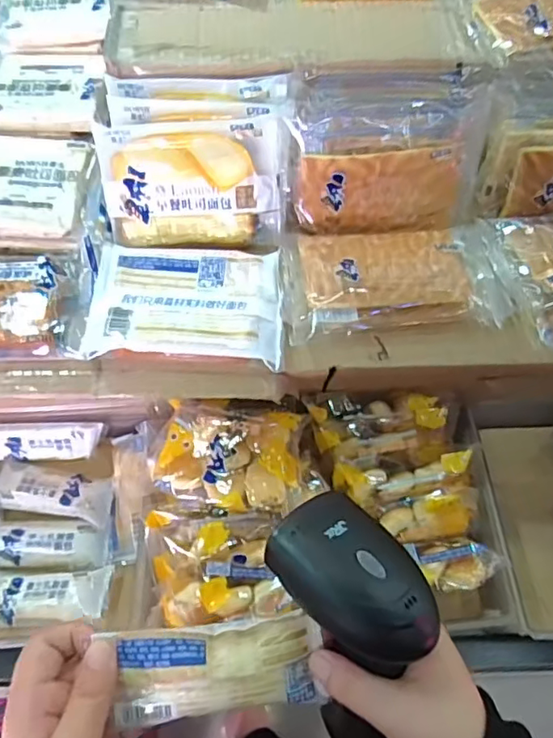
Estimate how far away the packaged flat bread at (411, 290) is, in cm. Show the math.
Opposite edges: (287, 291), (500, 272)
Physical size ≈ 17.0 cm
Size in the image = sqrt((500 - 287)^2 + (291 - 272)^2) = 214 px
Focal length ≈ 550 px
Distance from the camera = focal length * physical size / size in the image = 550 * 17.0 / 214 = 43.7 cm
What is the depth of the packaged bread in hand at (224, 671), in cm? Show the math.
Opposite edges: (118, 667), (321, 645)
Physical size ≈ 10.8 cm
Size in the image = sqrt((321 - 118)^2 + (667 - 645)^2) = 204 px
Distance from the camera = focal length * physical size / size in the image = 550 * 10.8 / 204 = 29.1 cm
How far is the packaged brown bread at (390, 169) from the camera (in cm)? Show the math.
Opposite edges: (289, 174), (483, 148)
Physical size ≈ 16.3 cm
Size in the image = sqrt((483 - 289)^2 + (174 - 148)^2) = 196 px
Distance from the camera = focal length * physical size / size in the image = 550 * 16.3 / 196 = 45.7 cm
